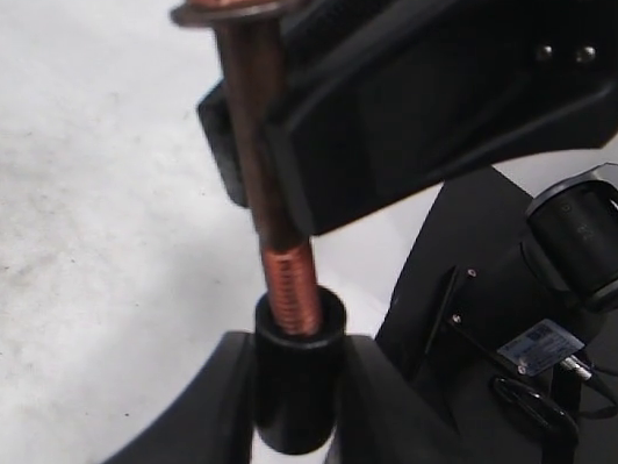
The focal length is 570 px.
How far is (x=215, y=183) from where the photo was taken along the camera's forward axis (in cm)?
48.9

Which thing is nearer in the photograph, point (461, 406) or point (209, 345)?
point (209, 345)

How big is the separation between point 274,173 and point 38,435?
0.944 feet

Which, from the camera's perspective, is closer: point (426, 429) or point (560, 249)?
point (426, 429)

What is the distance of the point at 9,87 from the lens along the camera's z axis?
445 millimetres

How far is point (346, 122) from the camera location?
81 millimetres

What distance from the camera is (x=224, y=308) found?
0.416m

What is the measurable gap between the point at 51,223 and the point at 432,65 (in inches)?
14.14

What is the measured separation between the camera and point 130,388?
13.70 inches

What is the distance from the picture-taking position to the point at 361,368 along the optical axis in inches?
3.88

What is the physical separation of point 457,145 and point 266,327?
0.046m

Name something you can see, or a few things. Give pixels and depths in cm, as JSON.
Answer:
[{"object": "black sleeve", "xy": [295, 371], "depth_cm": 10.4}, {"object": "upright bolt", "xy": [256, 138], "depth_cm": 8.5}]

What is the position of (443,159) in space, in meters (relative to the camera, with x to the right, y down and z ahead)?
(0.023, -0.012, 0.097)

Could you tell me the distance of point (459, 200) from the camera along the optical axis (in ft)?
2.157

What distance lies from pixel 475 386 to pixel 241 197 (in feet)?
1.403

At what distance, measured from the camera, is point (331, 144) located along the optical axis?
81 millimetres

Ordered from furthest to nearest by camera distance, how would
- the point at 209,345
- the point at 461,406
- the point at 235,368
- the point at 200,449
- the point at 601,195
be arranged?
the point at 461,406
the point at 209,345
the point at 601,195
the point at 235,368
the point at 200,449

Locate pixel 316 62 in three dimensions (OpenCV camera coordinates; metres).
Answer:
(0.001, -0.026, 0.087)
